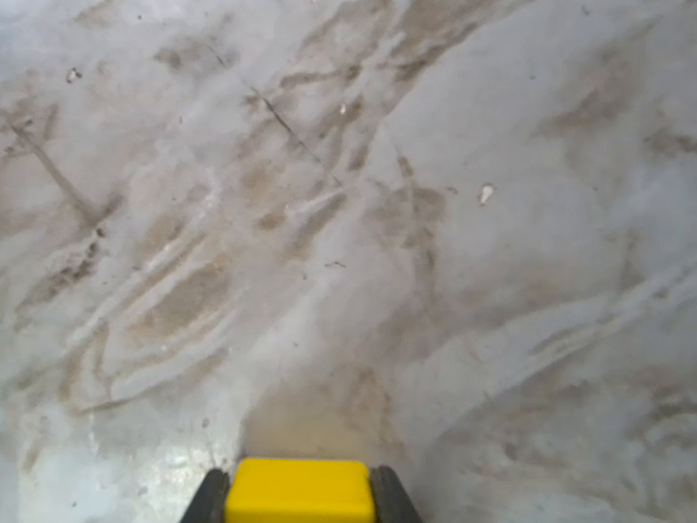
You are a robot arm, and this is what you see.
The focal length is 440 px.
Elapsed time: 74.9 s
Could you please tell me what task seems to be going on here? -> Gripping or moving an object
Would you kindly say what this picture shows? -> A bright yellow block-like object sits between dark gripper fingers at the bottom edge, above a grey and brown marbled surface.
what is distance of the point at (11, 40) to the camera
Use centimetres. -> I'd estimate 10.3 cm.
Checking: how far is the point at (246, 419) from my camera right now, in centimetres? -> It's about 10.3 cm away.
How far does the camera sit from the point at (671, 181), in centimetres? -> The camera is 10.0 cm from the point at (671, 181).
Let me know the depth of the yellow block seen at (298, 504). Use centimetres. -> Approximately 8.2 cm.
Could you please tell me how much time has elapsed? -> The elapsed time is 74.9 seconds.
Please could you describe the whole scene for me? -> The view looks onto a pale grey surface with brown, marble-like streaks and a few small specks and dark lines. At the bottom edge, a bright yellow block-like object is between two dark gripper fingers. The rest of the surface looks clear of other objects.
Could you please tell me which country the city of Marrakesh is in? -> Marrakesh is in Morocco.
